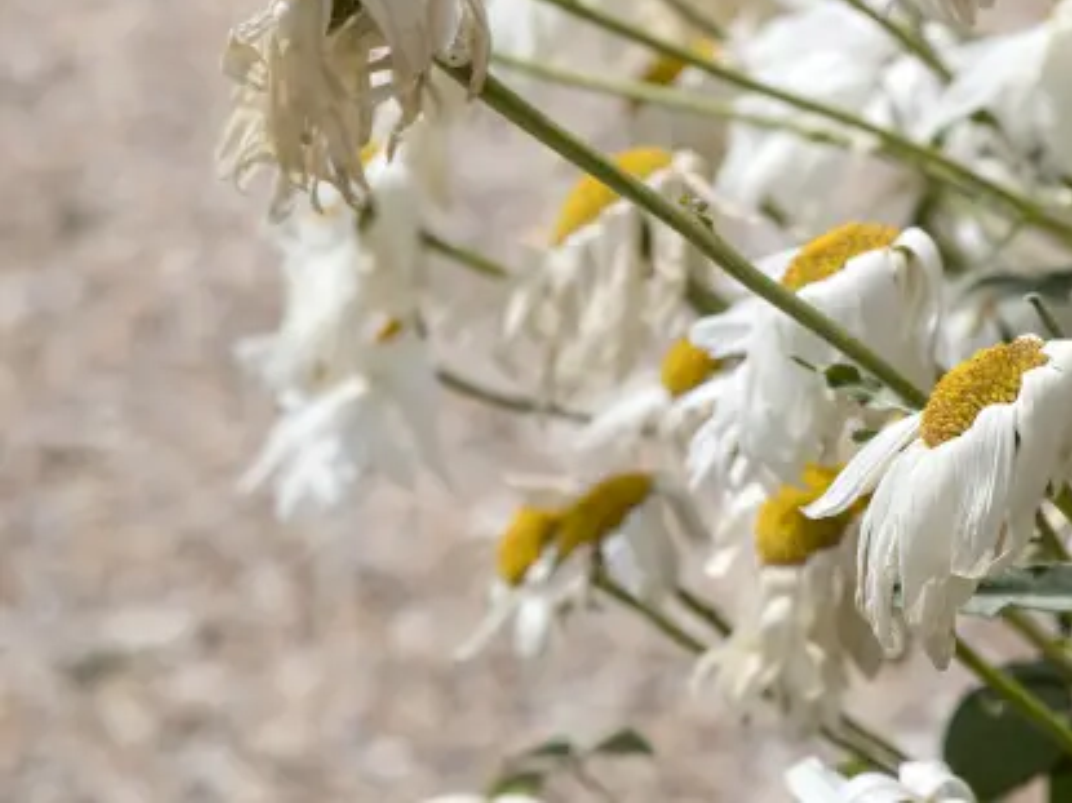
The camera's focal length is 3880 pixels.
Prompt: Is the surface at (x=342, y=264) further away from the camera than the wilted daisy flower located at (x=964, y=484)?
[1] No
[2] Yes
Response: [2] Yes

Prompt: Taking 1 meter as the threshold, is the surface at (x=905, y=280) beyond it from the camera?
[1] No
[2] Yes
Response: [1] No

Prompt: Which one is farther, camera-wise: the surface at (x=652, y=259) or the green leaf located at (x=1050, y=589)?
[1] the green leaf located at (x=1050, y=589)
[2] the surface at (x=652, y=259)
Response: [2] the surface at (x=652, y=259)

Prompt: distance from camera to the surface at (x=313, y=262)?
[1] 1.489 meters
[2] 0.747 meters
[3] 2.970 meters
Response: [2] 0.747 meters

